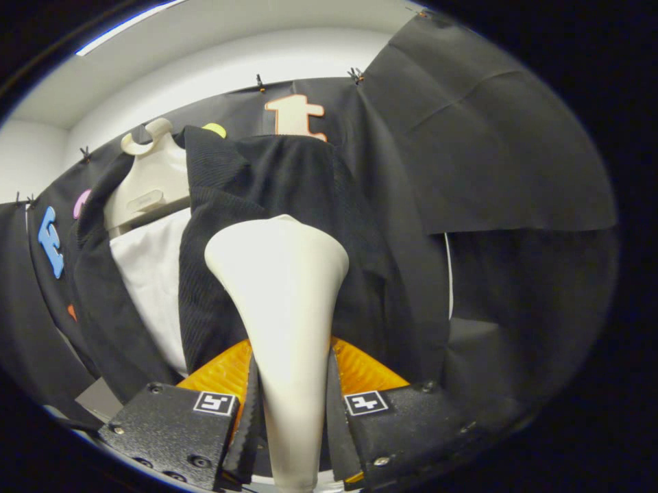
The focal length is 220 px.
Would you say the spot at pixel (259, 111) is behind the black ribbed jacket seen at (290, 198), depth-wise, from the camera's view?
yes
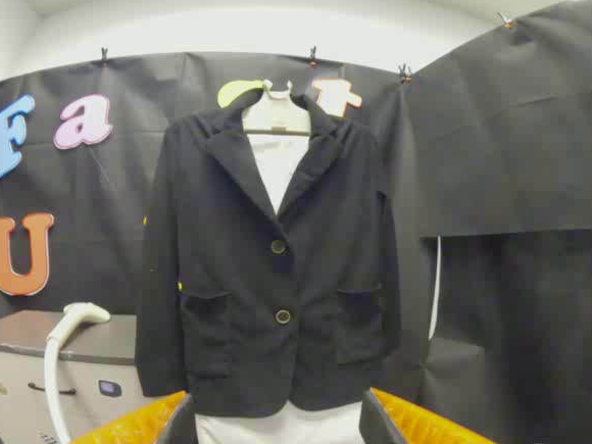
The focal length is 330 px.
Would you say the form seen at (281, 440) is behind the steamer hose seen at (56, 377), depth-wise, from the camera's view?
yes
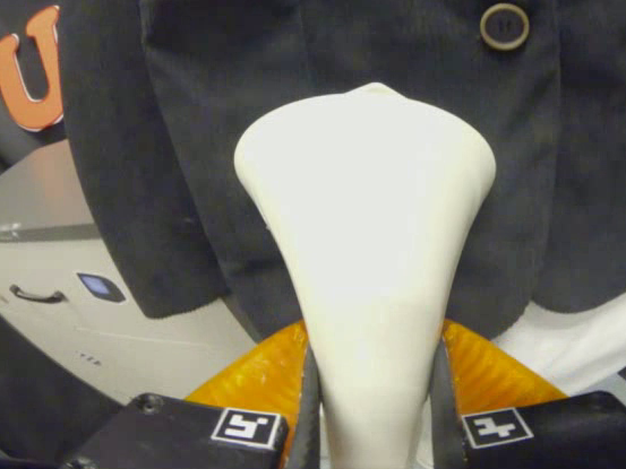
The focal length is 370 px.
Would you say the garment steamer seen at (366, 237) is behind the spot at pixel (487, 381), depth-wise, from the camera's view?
yes
